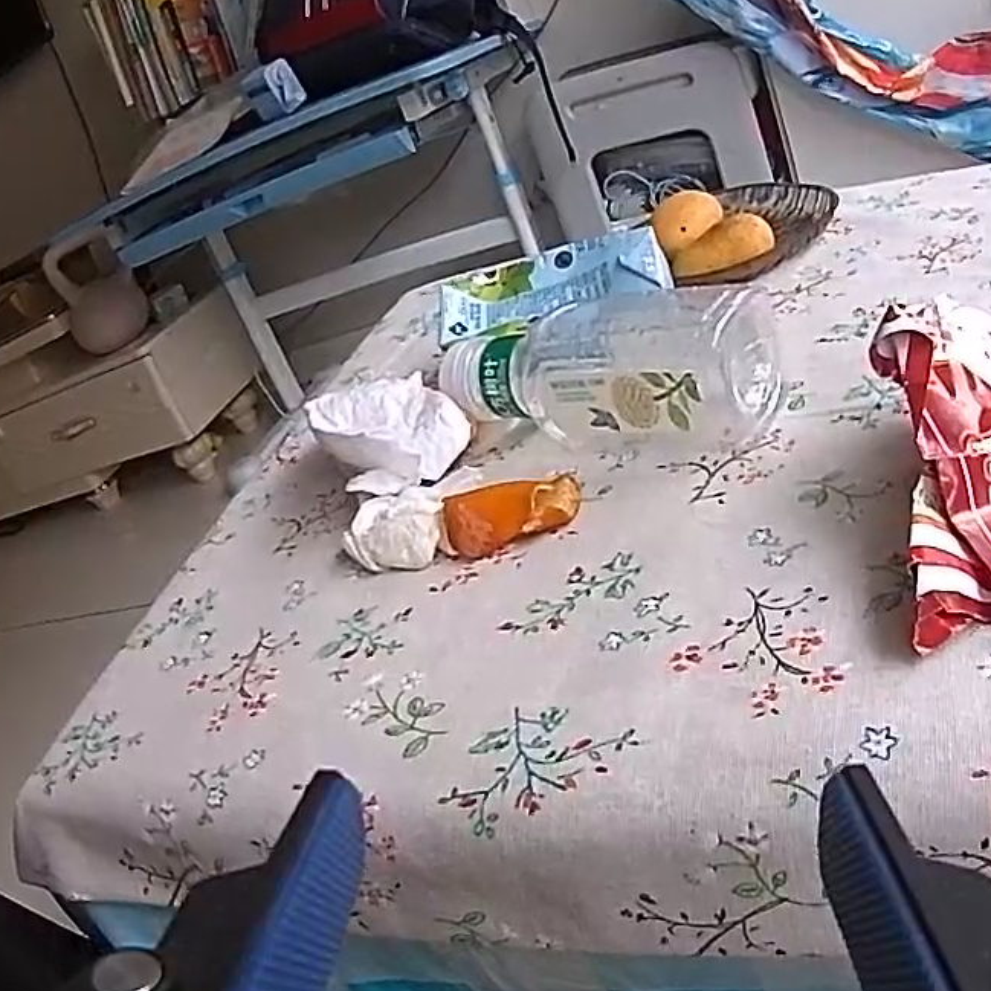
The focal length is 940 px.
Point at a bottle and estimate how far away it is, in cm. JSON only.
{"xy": [681, 371], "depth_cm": 35.2}
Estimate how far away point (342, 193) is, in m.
1.693
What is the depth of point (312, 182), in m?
1.245
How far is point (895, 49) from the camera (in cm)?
118.2
